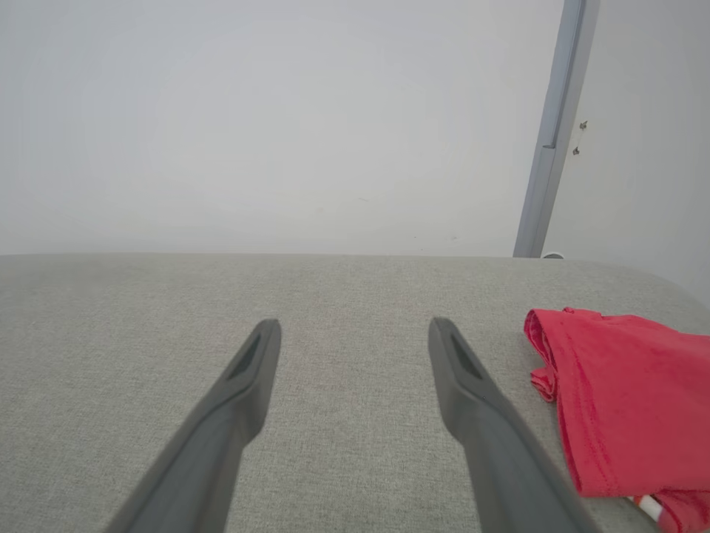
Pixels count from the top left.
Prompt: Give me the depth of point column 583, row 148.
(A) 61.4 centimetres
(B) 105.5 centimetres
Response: A

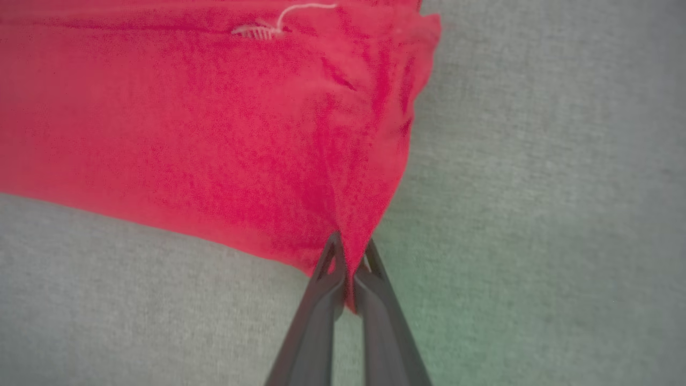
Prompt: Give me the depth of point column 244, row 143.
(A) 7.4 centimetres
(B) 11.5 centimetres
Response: B

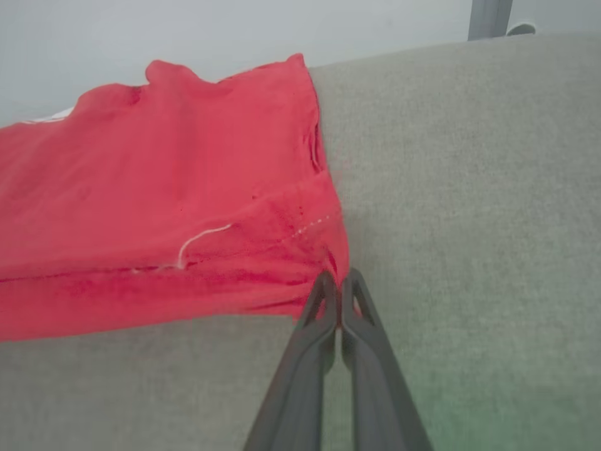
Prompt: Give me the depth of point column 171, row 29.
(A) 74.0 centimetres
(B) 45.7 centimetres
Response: B

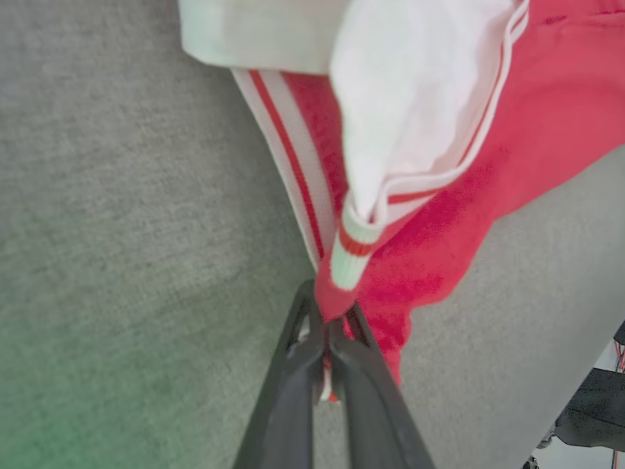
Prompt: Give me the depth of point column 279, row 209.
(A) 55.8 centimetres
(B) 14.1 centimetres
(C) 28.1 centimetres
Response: B

